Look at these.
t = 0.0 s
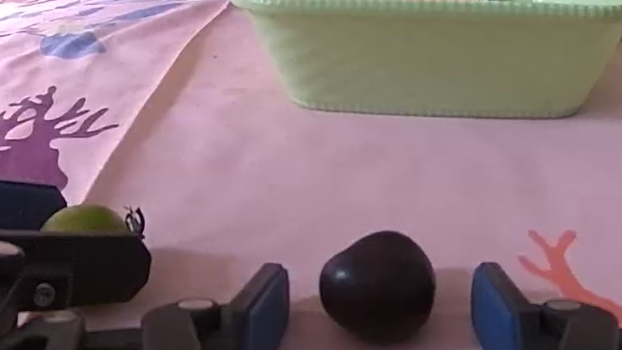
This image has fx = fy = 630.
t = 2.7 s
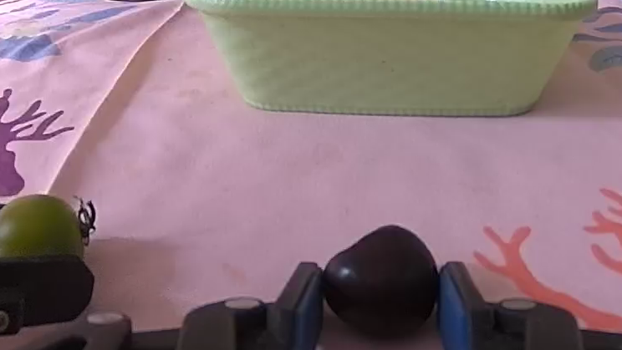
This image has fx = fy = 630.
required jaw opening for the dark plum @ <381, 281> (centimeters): 2.6
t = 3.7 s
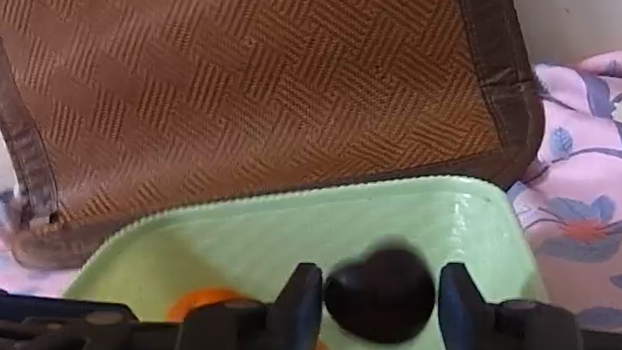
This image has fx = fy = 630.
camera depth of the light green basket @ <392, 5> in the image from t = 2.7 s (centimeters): 22.3
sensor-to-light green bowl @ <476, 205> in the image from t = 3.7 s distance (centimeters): 23.9
